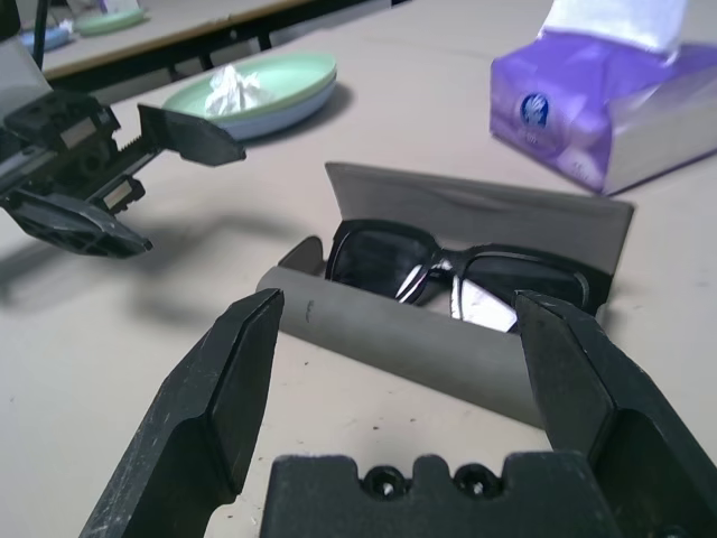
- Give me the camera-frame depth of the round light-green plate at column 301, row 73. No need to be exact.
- around 51 centimetres
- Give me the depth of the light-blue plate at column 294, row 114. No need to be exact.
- around 41 centimetres
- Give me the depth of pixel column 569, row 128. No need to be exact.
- around 27 centimetres
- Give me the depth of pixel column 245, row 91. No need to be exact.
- around 41 centimetres
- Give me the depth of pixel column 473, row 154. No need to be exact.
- around 34 centimetres
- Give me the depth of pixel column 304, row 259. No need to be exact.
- around 24 centimetres
